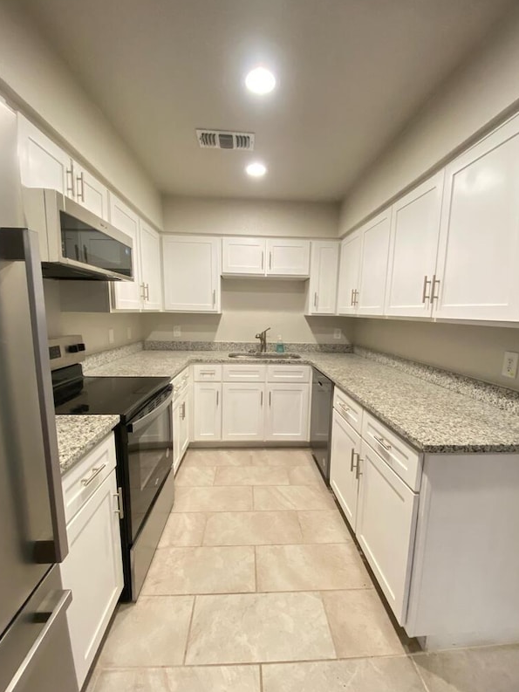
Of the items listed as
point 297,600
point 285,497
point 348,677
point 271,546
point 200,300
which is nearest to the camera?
point 348,677

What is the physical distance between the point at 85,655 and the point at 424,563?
1311 mm

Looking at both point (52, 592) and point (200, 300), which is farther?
point (200, 300)

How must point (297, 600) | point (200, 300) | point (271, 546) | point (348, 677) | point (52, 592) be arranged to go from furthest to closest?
1. point (200, 300)
2. point (271, 546)
3. point (297, 600)
4. point (348, 677)
5. point (52, 592)

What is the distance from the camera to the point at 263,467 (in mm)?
2683

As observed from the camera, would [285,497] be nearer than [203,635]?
No

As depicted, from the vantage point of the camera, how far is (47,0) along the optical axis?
3.93ft

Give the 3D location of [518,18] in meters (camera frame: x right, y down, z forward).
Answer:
(0.98, -1.23, 1.14)

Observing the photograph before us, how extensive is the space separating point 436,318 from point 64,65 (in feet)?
7.43

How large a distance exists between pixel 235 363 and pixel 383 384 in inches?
56.5

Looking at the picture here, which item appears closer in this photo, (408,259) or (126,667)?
(126,667)

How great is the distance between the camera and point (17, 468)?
1.93 feet

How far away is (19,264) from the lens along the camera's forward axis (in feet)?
1.94

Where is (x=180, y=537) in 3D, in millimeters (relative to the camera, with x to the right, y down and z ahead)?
(-496, 1201, 1834)

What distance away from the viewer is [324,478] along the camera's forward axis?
245cm

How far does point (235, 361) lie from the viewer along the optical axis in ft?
9.59

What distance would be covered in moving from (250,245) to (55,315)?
6.40 ft

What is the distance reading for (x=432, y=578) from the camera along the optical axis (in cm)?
117

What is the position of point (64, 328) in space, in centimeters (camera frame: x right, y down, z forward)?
(-127, -11, 195)

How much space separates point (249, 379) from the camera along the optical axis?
2950 mm

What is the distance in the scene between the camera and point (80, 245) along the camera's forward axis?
1312 millimetres

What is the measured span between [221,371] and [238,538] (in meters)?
1.49

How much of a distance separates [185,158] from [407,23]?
5.34 feet
